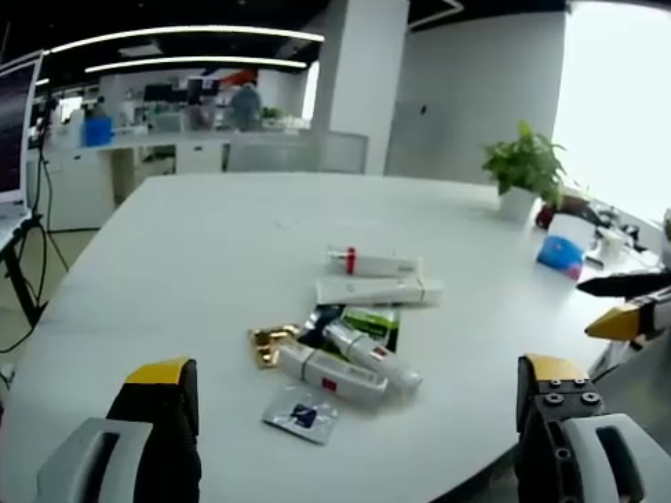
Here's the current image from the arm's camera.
Input: What's the camera depth reading for the spot at x=440, y=61 (centimetres)?
Output: 266.6 centimetres
Input: Estimate, in the real 3D scene, the distance from the spot at x=491, y=15 to the spot at x=376, y=199. (Unit: centimetres)
Output: 279.9 centimetres
Input: Let me know the depth of the spot at x=376, y=199. (Unit: centimetres)
Output: 95.3 centimetres
Input: What's the camera's distance to the spot at x=403, y=244 (centimetres)?
Output: 63.2 centimetres
Input: Is the spot at x=491, y=15 nearer than 100 centimetres to the camera or not? Return a boolean.
Output: False
Input: If you stretched a string from the spot at x=389, y=440 straight to the spot at x=440, y=61, how long would it be (centimetres)?
Output: 356.8 centimetres
